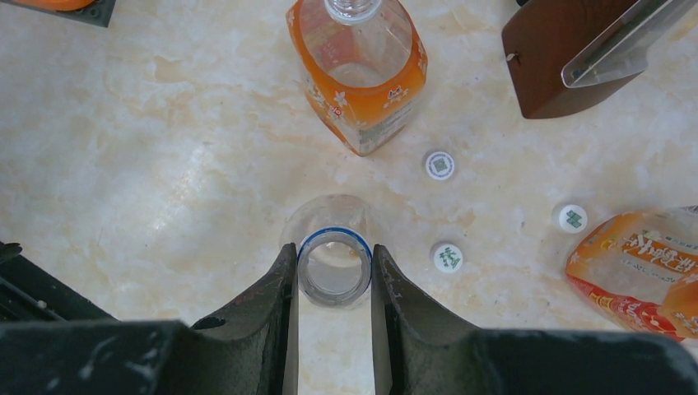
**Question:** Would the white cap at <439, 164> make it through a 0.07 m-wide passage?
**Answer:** yes

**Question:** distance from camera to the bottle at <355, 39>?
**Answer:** ~0.204 m

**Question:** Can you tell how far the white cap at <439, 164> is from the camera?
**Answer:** ~0.355 m

